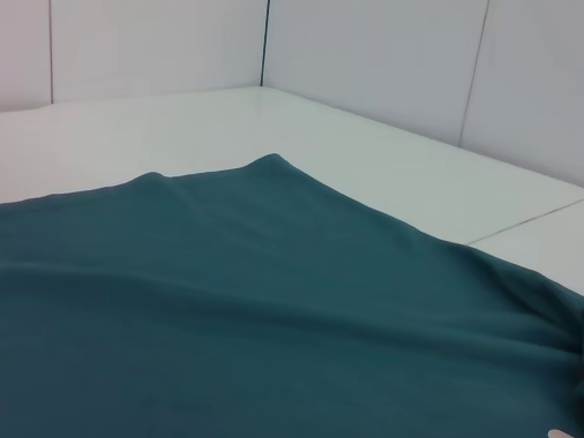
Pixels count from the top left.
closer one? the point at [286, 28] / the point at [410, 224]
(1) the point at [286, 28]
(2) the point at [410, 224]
2
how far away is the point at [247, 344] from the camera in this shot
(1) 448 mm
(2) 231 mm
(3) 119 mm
1
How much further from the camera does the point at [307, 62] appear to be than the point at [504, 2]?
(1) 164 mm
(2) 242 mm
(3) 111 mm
2
